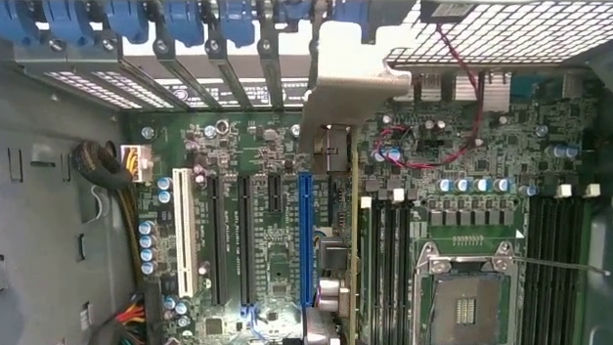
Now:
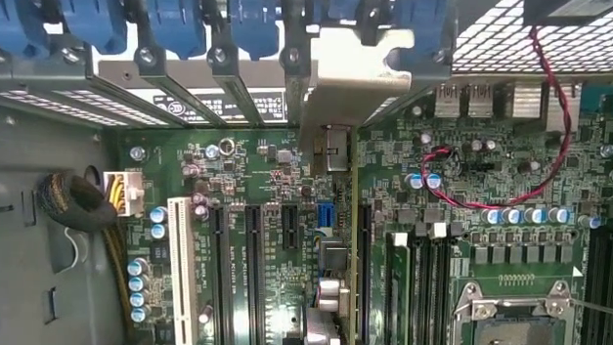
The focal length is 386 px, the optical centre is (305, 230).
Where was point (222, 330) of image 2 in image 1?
[218, 282]
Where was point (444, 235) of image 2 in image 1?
[402, 199]
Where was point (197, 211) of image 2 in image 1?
[197, 179]
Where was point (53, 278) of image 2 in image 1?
[82, 226]
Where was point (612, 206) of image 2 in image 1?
[547, 177]
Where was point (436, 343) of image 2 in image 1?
[400, 294]
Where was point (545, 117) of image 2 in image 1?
[481, 100]
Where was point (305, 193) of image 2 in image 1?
[287, 165]
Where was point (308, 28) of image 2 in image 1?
[276, 26]
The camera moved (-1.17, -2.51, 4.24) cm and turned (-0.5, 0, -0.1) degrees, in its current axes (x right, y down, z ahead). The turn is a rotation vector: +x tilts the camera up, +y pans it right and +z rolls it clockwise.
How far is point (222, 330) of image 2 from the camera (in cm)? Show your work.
Same point in image 1: (218, 282)
Lens distortion: small
With the camera's turn undone = (218, 282) rotated by (0.5, 0, 0.1) degrees = (218, 278)
Disparity in y = 278 − 330 = -52 px
Pixels from centre = 278 − 230 = 48 px
Depth = (focal length × move down − pixels from centre × move ahead) / disparity = (386 × (-2.51) − 48 × 4.24) / (-52) = (-968.86 − 203.52) / (-52) = -1172.38 / (-52) = 22.5 cm
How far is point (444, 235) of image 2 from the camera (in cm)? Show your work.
Same point in image 1: (402, 199)
Lens distortion: small
With the camera's turn undone = (402, 199) rotated by (0.5, 0, 0.1) degrees = (402, 196)
Disparity in x = 402 − 444 = -42 px
Pixels from centre = 402 − 305 = 97 px
Depth = (focal length × move right − pixels from centre × move ahead) / disparity = (386 × (-1.17) − 97 × 4.24) / (-42) = (-451.62 − 411.28) / (-42) = -862.9 / (-42) = 20.5 cm
